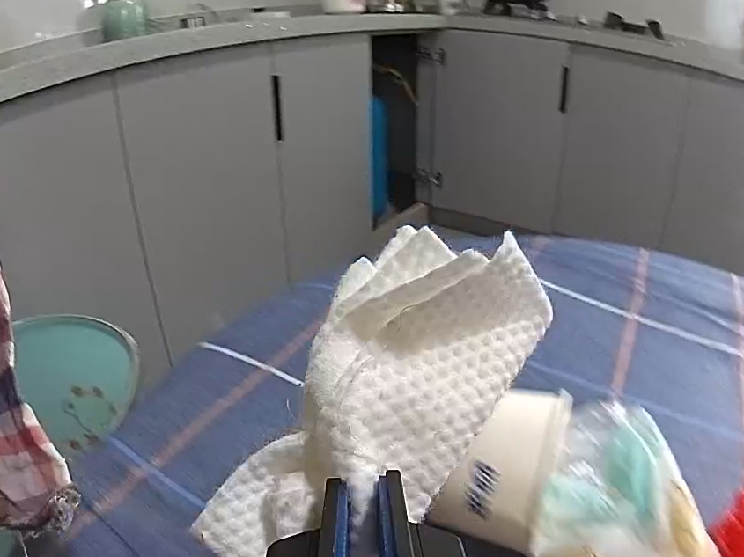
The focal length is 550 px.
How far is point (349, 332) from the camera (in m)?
0.130
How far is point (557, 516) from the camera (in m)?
0.185
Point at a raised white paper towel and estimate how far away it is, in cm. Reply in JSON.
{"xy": [415, 376], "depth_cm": 13.1}
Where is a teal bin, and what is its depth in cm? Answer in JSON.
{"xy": [80, 376], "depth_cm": 42.1}
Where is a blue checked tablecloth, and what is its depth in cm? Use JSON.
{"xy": [714, 340], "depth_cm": 32.8}
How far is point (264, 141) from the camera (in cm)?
109.8
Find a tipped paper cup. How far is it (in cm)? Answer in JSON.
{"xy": [507, 474], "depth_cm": 18.2}
